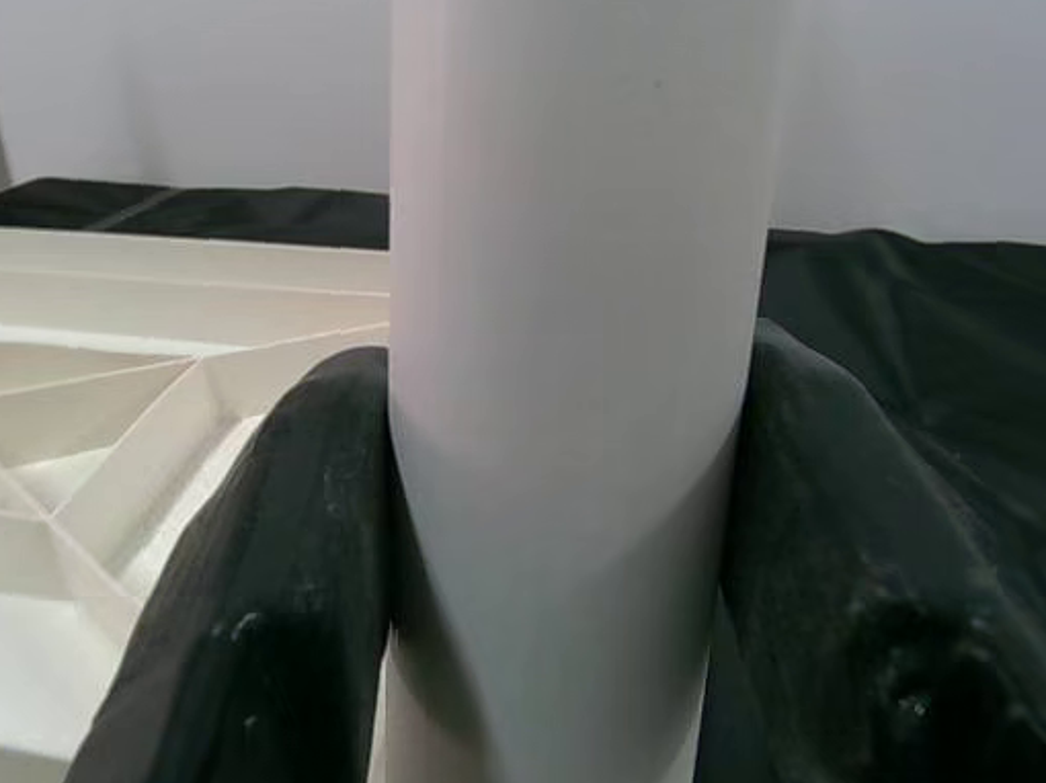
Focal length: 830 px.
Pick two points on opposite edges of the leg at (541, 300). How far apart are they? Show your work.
Physical size ≈ 3.2 cm
Opposite edges: (390, 300), (757, 301)
Size in pixels = sqrt((757 - 390)^2 + (301 - 300)^2) = 367 px
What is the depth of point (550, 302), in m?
0.06
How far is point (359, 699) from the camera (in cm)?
6.4
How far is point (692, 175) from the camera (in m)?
0.06
